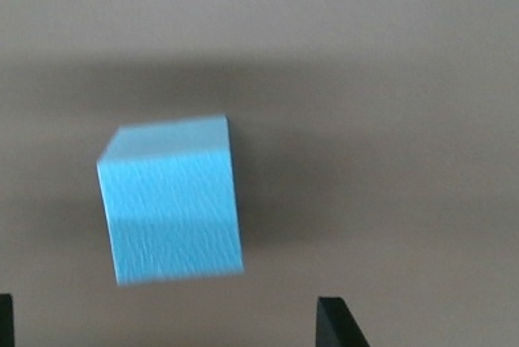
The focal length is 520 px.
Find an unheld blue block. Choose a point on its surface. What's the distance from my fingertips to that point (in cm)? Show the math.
Where the fingertips would meet: pixel (166, 306), depth ≈ 16.4 cm
Unheld blue block: pixel (163, 173), depth ≈ 22.7 cm
Forward = object depth - fingertip depth = 22.7 - 16.4 = 6.3 cm
Right of the fingertips ≈ -0.5 cm
Down from the fingertips ≈ -3.5 cm
Total distance = √(forward² + right² + down²) = √(6.3² + (-0.5)² + (-3.5)²) = 7.2 cm
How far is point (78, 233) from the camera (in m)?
0.307
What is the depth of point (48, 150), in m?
0.293
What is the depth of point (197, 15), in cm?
27.0
